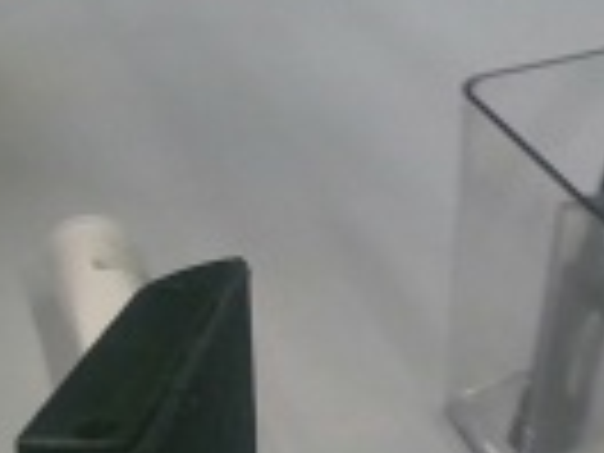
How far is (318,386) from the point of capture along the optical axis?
0.287 metres

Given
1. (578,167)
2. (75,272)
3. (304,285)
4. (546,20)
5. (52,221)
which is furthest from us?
(546,20)

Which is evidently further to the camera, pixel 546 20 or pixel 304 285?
pixel 546 20

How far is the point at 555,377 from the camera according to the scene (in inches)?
8.04

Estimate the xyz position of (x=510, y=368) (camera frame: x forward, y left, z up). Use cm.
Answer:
(22.5, -4.8, -3.3)

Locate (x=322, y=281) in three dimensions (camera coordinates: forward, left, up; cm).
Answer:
(32.5, -0.8, -1.8)

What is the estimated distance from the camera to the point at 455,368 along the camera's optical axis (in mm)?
260

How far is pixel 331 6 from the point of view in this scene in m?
0.495

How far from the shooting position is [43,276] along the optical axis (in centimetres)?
33.1

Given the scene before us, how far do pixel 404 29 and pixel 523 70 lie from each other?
0.842 ft

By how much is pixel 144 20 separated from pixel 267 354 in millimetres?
237

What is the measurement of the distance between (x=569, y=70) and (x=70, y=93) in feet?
0.833

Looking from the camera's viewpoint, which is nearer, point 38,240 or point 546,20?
point 38,240

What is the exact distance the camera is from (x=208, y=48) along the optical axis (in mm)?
460

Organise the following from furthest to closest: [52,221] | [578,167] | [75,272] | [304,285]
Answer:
1. [52,221]
2. [304,285]
3. [75,272]
4. [578,167]

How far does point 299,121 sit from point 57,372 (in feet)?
0.517

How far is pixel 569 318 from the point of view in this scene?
0.634ft

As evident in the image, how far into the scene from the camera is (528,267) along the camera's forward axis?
8.08 inches

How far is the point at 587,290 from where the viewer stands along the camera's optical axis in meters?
0.185

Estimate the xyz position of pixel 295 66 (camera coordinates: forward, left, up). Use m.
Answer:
(0.446, 0.002, 0.070)

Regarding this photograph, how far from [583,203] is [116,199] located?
220 mm

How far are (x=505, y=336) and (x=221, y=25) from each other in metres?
0.294

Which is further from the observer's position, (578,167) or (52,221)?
(52,221)
